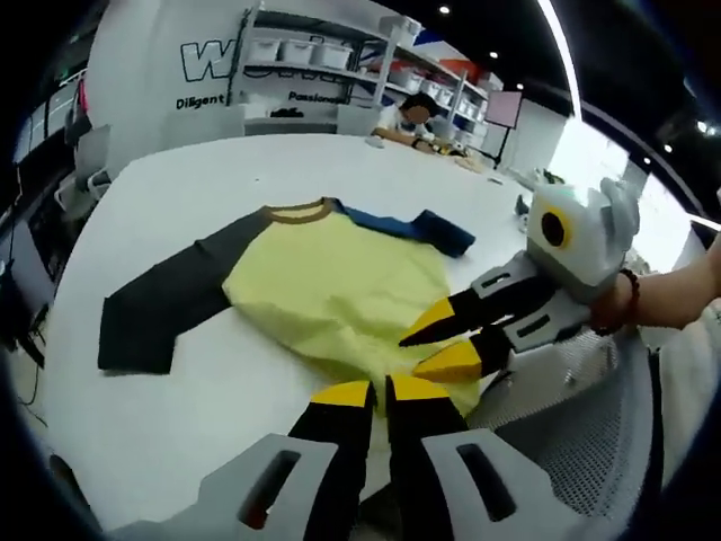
What's the distance from my viewpoint to the yellow raglan shirt at (x=338, y=287)?
=> around 0.292 m
how far is the seated person at (x=416, y=112) from point (x=393, y=131) in real life
=> around 0.284 m
Can you tell me whether the white table at (x=203, y=182) or point (x=393, y=131) is closer to the camera?
=> the white table at (x=203, y=182)
point (x=260, y=133) or the seated person at (x=416, y=112) nearer to camera
=> the seated person at (x=416, y=112)
From this vantage point, how far off is point (x=318, y=287)?
=> around 0.285 m
Measured from the camera, is point (x=404, y=318) farther than point (x=429, y=388)? Return a boolean.
=> true
